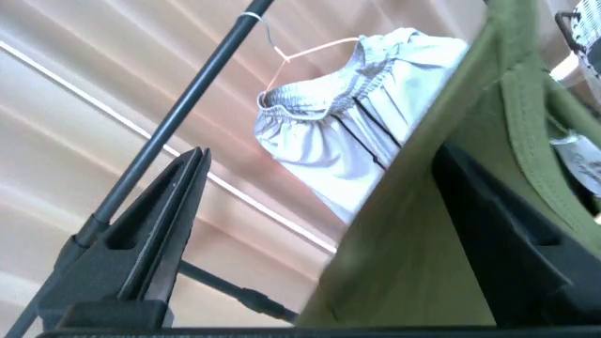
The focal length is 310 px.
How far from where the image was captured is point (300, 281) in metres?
1.04

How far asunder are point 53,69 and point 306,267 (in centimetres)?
82.2

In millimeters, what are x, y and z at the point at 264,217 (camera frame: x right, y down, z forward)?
(-92, 129, 845)

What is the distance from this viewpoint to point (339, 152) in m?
0.61

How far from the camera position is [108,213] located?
42.0 centimetres

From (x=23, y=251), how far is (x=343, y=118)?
0.71m

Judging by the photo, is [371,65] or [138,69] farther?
[138,69]

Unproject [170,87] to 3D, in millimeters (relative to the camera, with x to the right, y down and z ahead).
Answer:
(-282, -183, 677)

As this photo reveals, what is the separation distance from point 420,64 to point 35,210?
0.77 meters

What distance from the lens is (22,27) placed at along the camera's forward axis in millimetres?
542

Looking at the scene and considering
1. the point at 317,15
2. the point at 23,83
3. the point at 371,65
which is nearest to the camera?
the point at 371,65

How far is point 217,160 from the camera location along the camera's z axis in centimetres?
73.3

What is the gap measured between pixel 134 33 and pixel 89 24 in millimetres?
77

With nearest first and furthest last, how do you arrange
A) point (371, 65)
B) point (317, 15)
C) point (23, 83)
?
point (371, 65) < point (23, 83) < point (317, 15)

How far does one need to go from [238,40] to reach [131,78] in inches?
13.72

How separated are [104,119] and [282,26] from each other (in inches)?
17.51

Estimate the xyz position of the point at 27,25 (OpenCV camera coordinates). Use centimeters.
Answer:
(-48.3, -25.9, 54.5)

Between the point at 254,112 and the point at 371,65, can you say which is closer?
the point at 371,65

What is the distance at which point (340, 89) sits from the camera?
18.35 inches

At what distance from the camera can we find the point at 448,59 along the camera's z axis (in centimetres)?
37.8

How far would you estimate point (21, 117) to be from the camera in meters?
0.58

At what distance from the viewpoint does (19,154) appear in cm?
59.2

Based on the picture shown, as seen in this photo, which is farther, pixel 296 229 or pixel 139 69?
pixel 296 229
